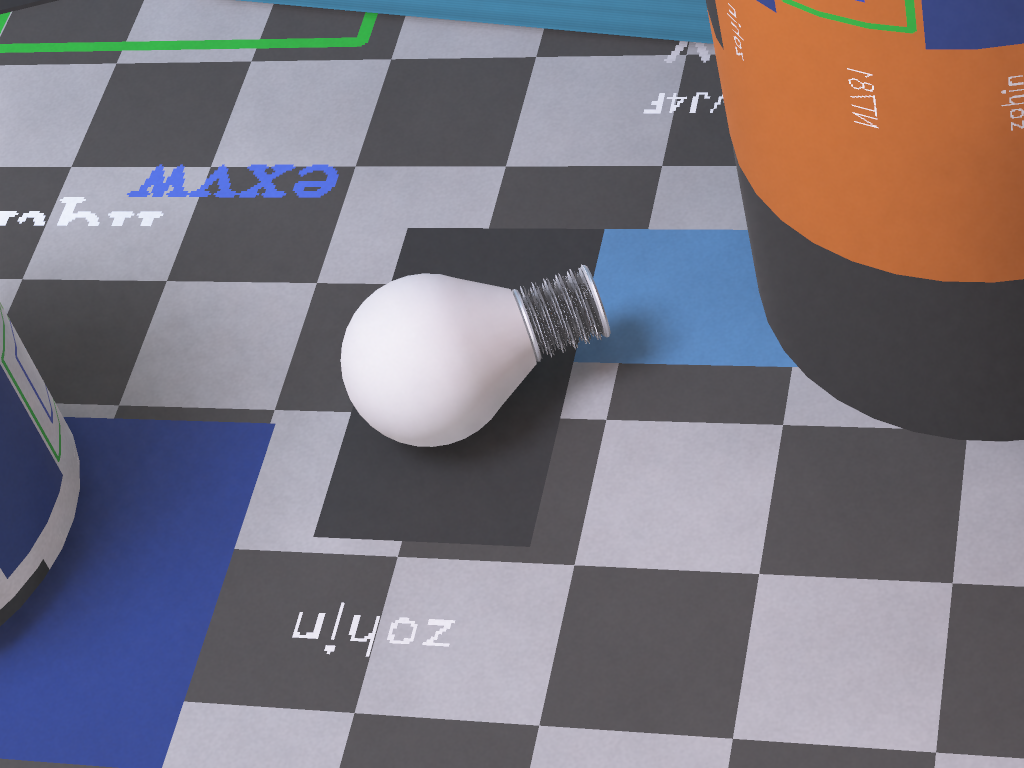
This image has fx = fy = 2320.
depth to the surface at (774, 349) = 413 millimeters
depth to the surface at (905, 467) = 391 millimeters
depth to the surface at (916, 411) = 390 millimeters
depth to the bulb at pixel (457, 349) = 394 millimeters
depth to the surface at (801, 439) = 399 millimeters
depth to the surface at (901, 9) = 322 millimeters
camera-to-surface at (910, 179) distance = 347 millimeters
